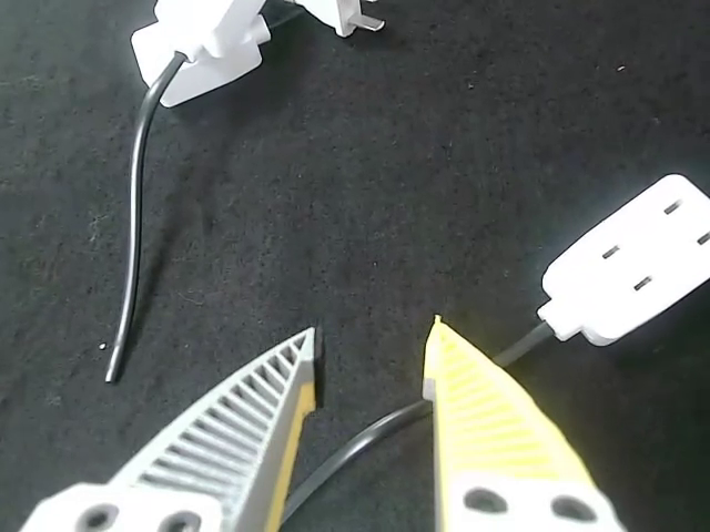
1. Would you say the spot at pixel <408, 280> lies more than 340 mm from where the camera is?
no
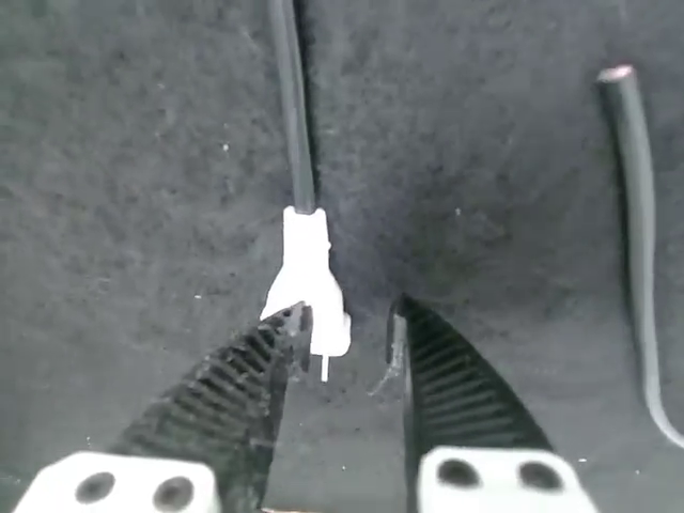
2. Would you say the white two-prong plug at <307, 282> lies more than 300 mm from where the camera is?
no
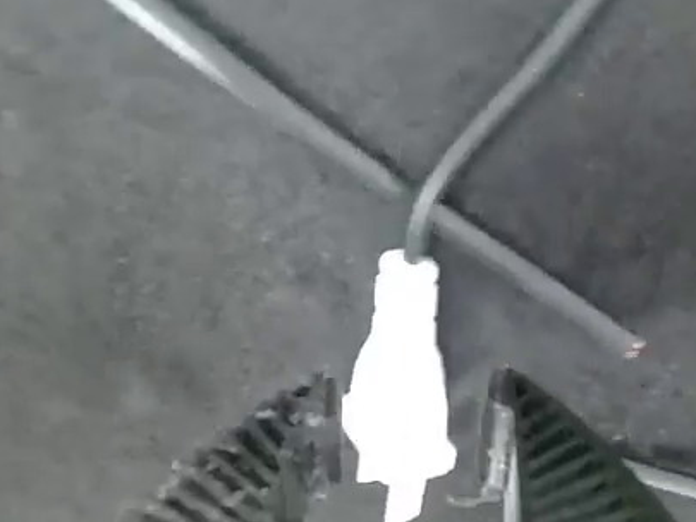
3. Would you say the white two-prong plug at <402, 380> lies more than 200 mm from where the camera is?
no
